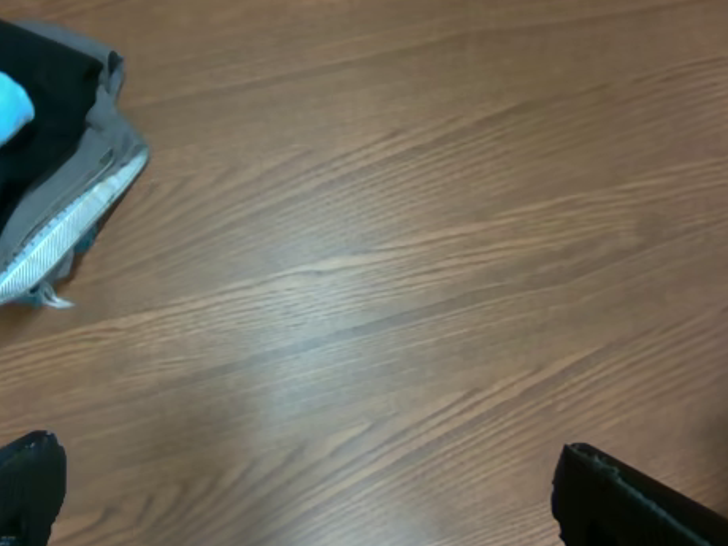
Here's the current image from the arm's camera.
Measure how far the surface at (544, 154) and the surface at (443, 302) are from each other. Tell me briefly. Just about 21.4 cm.
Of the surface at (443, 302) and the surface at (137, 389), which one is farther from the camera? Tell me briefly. The more distant is the surface at (443, 302).
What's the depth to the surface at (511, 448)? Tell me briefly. It's about 51.8 cm away.
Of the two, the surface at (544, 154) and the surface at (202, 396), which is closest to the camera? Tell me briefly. The surface at (202, 396) is closest.
